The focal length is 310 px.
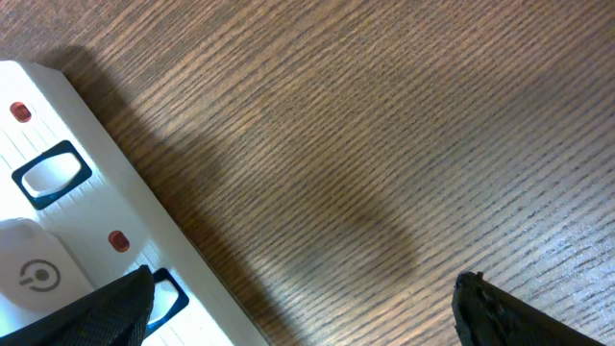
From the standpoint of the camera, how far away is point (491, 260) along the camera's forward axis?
0.362 feet

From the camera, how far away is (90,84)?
122 millimetres

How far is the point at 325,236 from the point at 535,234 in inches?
2.89

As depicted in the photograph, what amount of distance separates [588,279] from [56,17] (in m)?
0.22

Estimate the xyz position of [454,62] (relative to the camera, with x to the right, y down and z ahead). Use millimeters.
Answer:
(51, -37, 106)

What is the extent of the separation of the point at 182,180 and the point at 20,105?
0.06m

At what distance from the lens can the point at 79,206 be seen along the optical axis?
0.10 m

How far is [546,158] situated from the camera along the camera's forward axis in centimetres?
10.5

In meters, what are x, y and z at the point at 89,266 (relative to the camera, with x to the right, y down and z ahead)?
(-0.070, 0.031, 0.100)

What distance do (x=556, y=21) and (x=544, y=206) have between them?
0.06 metres

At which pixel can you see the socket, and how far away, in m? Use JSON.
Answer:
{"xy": [58, 226], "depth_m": 0.100}

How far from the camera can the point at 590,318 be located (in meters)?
0.11

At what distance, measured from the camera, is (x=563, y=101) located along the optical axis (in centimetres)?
10.3

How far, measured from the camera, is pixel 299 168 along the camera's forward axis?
0.379ft

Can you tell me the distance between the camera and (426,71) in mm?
108
